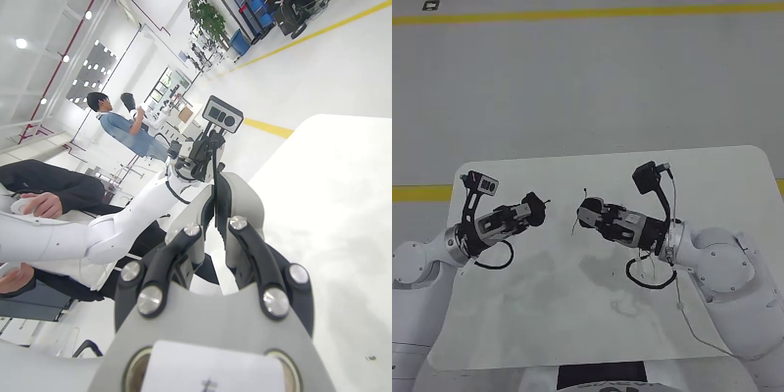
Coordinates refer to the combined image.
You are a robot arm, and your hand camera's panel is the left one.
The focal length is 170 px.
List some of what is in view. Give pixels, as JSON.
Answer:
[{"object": "zip tie", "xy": [214, 168]}]

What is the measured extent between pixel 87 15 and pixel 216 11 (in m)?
3.741

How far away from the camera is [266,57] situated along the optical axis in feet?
9.479

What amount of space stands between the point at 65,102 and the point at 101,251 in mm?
7542

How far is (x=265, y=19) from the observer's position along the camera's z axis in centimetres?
325.7

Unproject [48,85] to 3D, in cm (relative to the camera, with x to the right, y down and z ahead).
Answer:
(-440.5, -335.6, 530.0)

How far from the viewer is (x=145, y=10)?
15.834 ft

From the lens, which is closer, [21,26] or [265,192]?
[265,192]

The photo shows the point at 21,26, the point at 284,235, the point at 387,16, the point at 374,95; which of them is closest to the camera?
the point at 284,235

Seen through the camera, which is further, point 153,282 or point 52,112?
point 52,112

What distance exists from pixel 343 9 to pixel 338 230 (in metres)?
3.255

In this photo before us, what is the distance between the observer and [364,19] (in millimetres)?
1365

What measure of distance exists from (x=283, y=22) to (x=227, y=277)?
4.041 metres

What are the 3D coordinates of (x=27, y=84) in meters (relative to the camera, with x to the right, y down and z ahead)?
(-4.415, -2.993, 4.708)

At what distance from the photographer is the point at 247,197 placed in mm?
97

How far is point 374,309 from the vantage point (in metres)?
0.232

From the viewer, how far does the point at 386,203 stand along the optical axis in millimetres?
267

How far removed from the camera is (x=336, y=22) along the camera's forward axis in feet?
5.536
